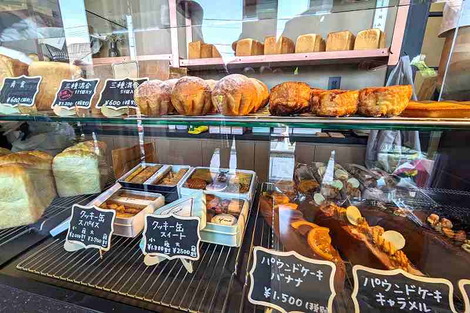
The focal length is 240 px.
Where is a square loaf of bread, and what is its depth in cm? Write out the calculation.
Location: (81, 169)
Edge pixels: (57, 191), (106, 145)
Span in pixels = √((106 - 57)² + (191 - 145)²) = 67 px
Physical span ≈ 15.4 cm
Depth = focal length × physical span / span in pixels = 240 × 15.4 / 67 = 55.2 cm
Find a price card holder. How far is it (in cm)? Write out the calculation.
Location: (171, 238)
Edge pixels: (143, 235), (199, 242)
Span in pixels = √((199 - 143)² + (242 - 235)²) = 56 px
Physical span ≈ 9.0 cm
Depth = focal length × physical span / span in pixels = 240 × 9.0 / 56 = 38.6 cm
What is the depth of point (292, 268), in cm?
32.6
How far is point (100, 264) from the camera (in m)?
0.394
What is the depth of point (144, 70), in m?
0.530
